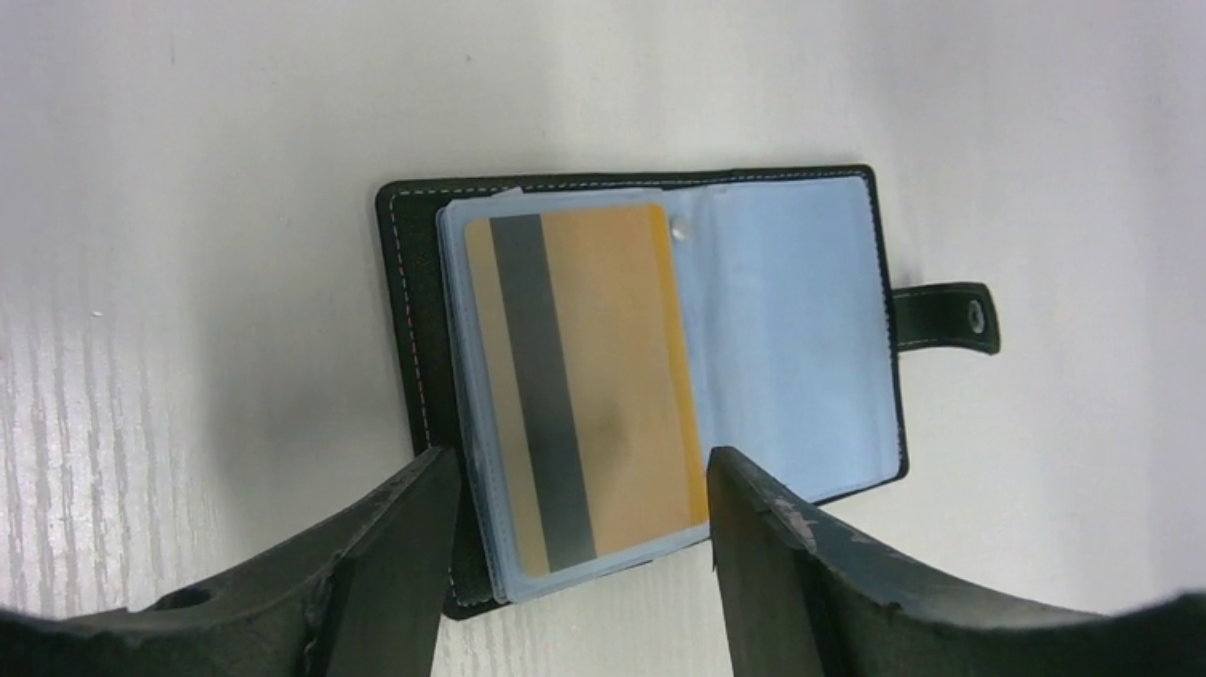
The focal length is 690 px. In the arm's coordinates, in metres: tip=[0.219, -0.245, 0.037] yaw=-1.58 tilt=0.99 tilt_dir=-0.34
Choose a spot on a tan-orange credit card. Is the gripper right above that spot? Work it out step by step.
Tan-orange credit card: pixel (593, 389)
Where the gripper would land: (546, 456)
Offset right in the image ~ 0.014 m
Offset up in the image ~ 0.016 m
Image right, in the arm's axes = (cos(yaw), sin(yaw)) = (cos(-1.58), sin(-1.58)) = (-0.009, -1.000)
Image up, in the arm's axes = (-sin(yaw), cos(yaw)) = (1.000, -0.009)
Move = offset right * image right + offset up * image up = 0.014 * (-0.009, -1.000) + 0.016 * (1.000, -0.009) = (0.016, -0.014) m
New position = tip + move = (0.219, -0.245) + (0.016, -0.014) = (0.235, -0.259) m
Distance to move = sqrt(0.016**2 + (-0.014)**2) = 0.021 m
Lined up (within 0.02 m)? 0.021 >= 0.02, so no
